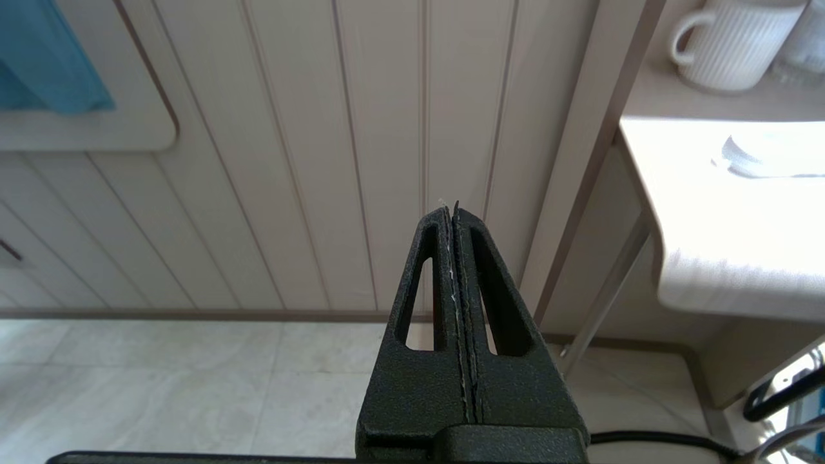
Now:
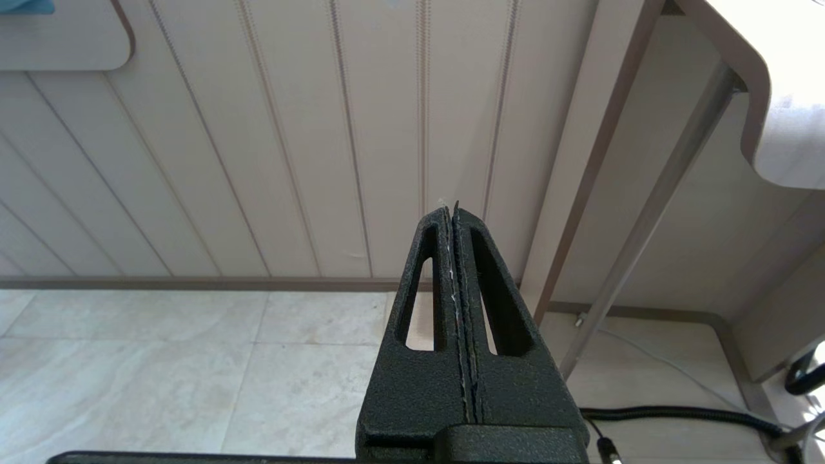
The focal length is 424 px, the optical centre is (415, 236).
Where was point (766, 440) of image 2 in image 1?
[724, 461]
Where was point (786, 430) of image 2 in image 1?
[741, 454]
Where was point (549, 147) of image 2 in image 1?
[533, 209]
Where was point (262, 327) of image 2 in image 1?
[278, 356]
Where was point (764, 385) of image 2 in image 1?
[726, 412]
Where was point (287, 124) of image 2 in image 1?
[306, 190]
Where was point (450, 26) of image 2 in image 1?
[447, 118]
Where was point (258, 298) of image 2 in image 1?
[274, 328]
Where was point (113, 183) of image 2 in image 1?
[150, 234]
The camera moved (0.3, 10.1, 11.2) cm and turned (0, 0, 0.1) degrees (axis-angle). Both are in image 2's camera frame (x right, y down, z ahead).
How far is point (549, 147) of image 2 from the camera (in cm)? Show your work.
Same point in image 1: (533, 209)
Lens distortion: small
With the camera's turn undone = (533, 209) rotated by (0, 0, -0.1) degrees = (533, 209)
Disparity in y = 209 − 147 = 62 px
Pixels from centre = 209 − 236 = -27 px
Depth = (focal length × move down − pixels from centre × move ahead) / disparity = (424 × 10.1 − (-27) × 11.2) / 62 = (4282.4 − (-302.4)) / 62 = 4584.8 / 62 = 73.9 cm
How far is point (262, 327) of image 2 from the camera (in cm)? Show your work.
Same point in image 1: (278, 356)
Lens distortion: small
With the camera's turn undone = (278, 356) rotated by (0, 0, -0.1) degrees = (278, 356)
Disparity in y = 356 − 327 = 29 px
Pixels from centre = 356 − 236 = 120 px
Depth = (focal length × move down − pixels from centre × move ahead) / disparity = (424 × 10.1 − 120 × 11.2) / 29 = (4282.4 − 1344) / 29 = 2938.4 / 29 = 101.3 cm
